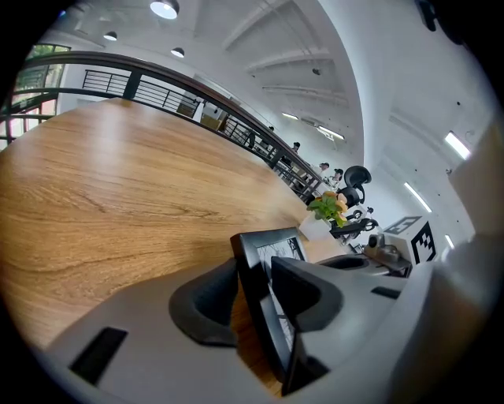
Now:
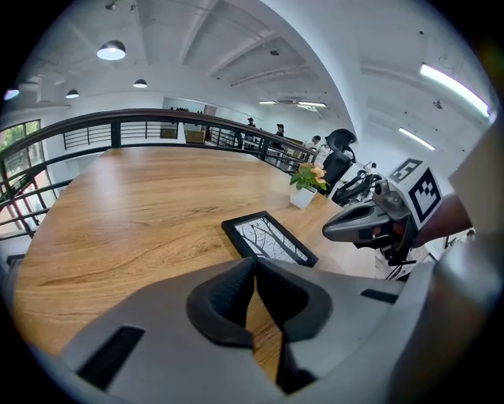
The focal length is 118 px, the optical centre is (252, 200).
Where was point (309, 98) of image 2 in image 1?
[330, 126]
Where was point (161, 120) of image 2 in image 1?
[186, 89]
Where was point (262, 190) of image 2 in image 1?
[272, 204]
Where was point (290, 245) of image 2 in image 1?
hidden
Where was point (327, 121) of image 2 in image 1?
[340, 153]
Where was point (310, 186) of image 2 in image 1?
[327, 219]
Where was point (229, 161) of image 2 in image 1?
[240, 157]
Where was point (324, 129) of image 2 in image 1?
[333, 160]
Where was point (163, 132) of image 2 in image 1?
[181, 107]
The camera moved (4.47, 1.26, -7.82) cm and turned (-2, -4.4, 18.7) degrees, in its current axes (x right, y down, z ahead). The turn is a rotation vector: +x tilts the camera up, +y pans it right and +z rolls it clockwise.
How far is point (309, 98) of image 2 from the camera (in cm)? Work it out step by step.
Match in image 1: (330, 126)
Lens distortion: too large to triangulate
Depth ~ 336.8 cm
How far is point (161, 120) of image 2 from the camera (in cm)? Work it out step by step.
Match in image 1: (186, 89)
Lens distortion: too large to triangulate
Depth ~ 56.2 cm
